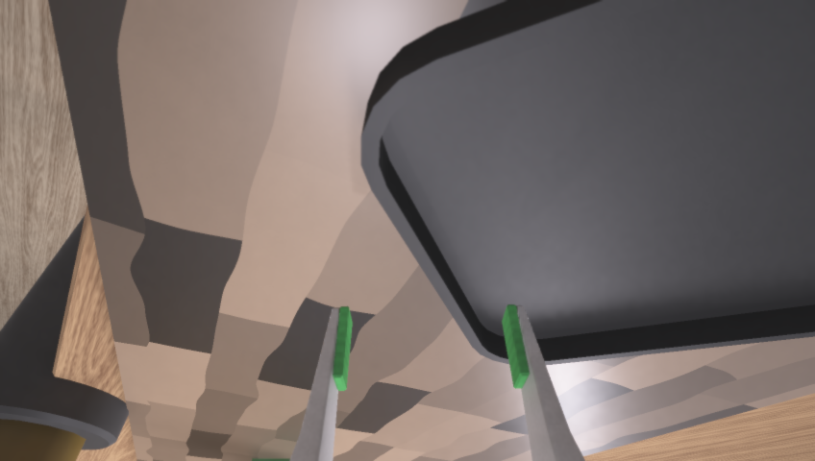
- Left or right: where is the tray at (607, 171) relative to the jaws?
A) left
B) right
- B) right
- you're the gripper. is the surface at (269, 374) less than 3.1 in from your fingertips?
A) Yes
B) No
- B) No
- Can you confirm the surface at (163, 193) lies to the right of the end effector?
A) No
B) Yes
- A) No
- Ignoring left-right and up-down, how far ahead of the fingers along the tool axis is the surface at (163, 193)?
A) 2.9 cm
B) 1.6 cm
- A) 2.9 cm
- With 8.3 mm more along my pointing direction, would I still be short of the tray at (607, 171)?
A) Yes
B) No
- A) Yes
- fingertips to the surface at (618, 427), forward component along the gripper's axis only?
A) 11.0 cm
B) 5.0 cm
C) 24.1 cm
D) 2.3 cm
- D) 2.3 cm
